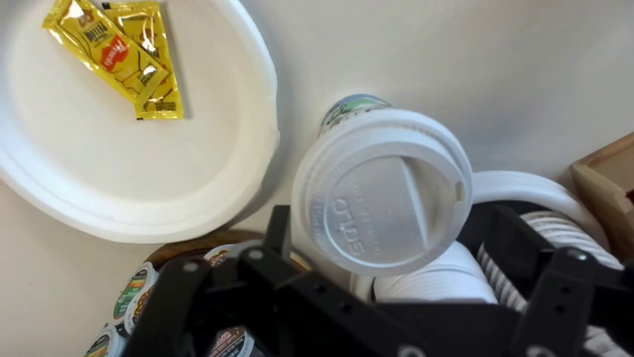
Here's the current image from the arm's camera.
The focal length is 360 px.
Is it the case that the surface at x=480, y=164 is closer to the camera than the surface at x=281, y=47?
No.
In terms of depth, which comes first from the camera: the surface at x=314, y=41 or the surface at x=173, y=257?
The surface at x=314, y=41.
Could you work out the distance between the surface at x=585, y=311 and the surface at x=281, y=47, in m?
Roughly 0.229 meters.
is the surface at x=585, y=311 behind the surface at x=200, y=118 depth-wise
No.
